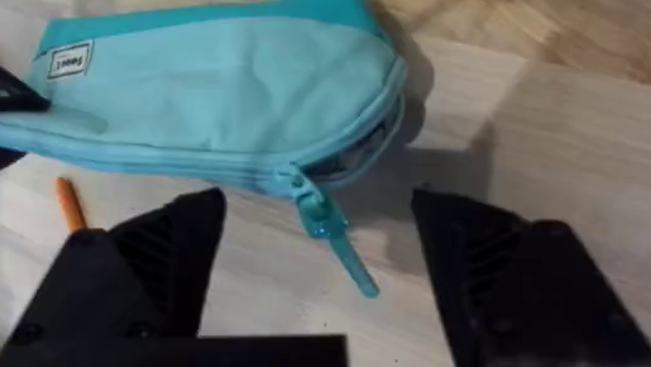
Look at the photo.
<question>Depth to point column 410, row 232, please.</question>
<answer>26.6 cm, roughly.</answer>
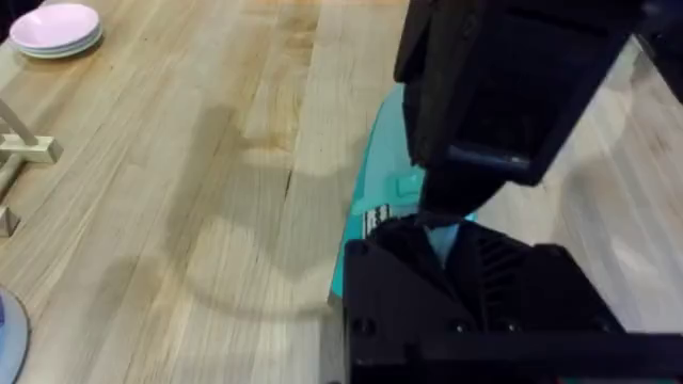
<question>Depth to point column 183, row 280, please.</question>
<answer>26.0 cm, roughly.</answer>
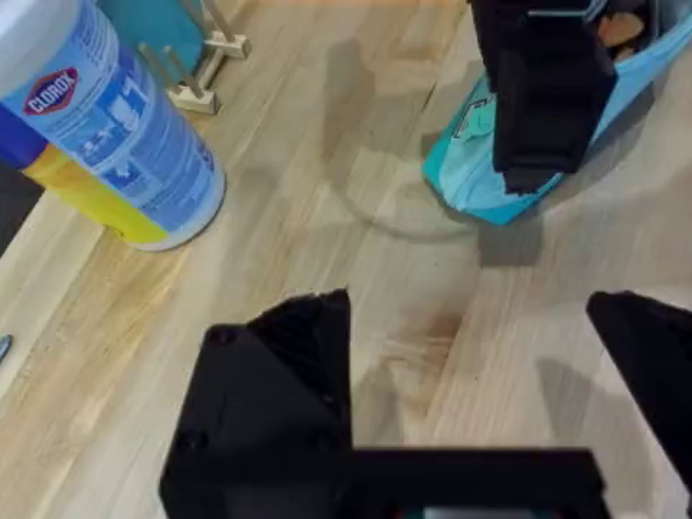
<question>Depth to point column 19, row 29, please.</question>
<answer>26.0 cm, roughly.</answer>
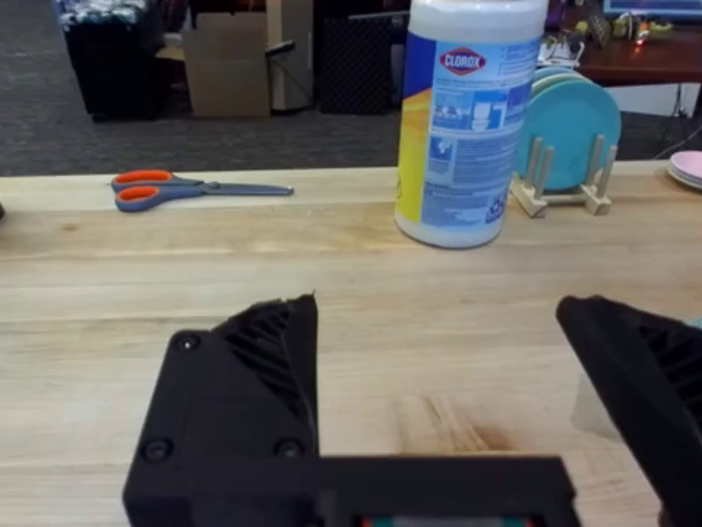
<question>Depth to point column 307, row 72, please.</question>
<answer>320.0 cm, roughly.</answer>
